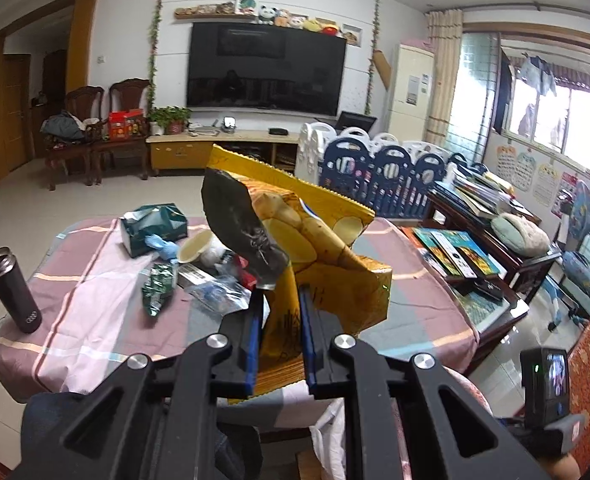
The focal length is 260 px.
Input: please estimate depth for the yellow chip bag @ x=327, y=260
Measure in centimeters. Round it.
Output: 12 cm
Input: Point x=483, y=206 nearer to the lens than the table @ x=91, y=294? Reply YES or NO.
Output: NO
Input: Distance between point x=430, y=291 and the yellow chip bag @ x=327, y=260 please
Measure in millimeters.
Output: 536 mm
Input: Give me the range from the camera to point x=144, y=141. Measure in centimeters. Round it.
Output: 199 cm
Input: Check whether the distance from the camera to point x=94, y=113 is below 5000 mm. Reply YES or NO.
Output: YES
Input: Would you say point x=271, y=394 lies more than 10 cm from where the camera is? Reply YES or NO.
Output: YES
